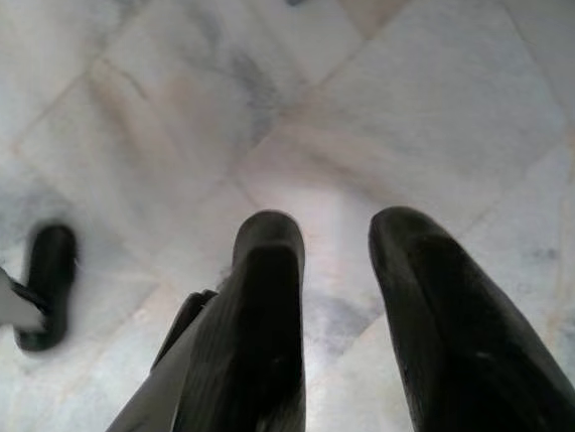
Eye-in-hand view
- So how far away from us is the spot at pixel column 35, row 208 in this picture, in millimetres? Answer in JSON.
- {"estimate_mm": 632}
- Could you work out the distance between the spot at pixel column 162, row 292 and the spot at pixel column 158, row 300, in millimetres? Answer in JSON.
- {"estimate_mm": 14}
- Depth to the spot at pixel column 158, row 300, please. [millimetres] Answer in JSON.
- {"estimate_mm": 638}
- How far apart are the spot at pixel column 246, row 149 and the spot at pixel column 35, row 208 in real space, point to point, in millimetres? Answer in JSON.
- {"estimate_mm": 345}
